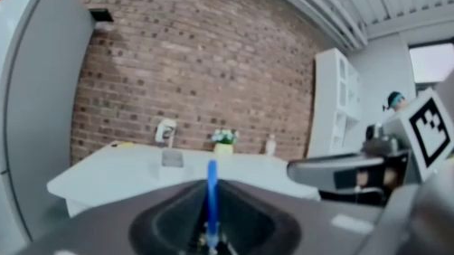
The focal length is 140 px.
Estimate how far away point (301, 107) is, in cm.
128.5
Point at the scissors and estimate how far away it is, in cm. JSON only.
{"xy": [211, 192], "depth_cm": 10.3}
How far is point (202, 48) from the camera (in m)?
0.940
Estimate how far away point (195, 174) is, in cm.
54.0
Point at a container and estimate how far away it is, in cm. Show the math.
Location: (172, 159)
Edges: (159, 167), (184, 167)
Apparent span = 184 - 159 = 25 px
Actual span ≈ 8.4 cm
Distance = focal length * actual span / apparent span = 140 * 8.4 / 25 = 47.0 cm
